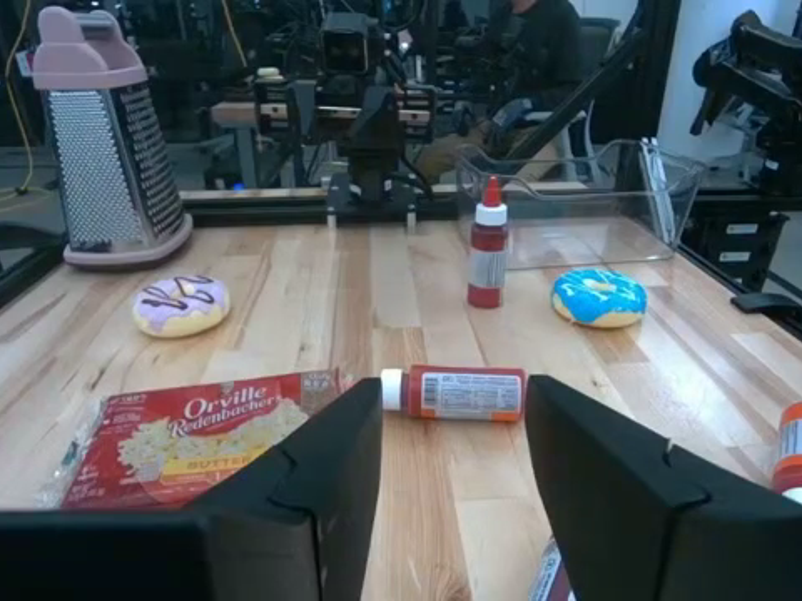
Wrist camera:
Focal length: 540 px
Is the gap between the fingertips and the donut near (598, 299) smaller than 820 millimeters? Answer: yes
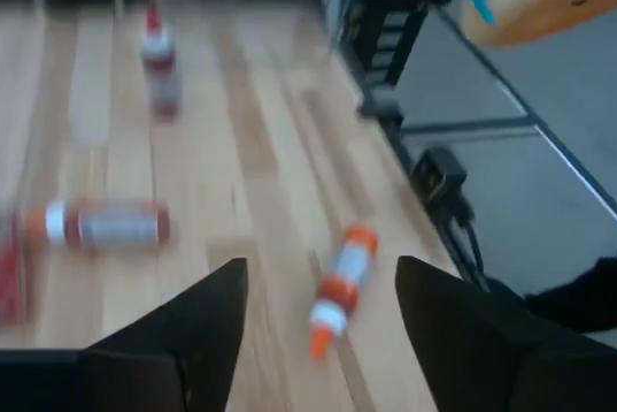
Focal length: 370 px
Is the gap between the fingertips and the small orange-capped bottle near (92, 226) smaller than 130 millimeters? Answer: no
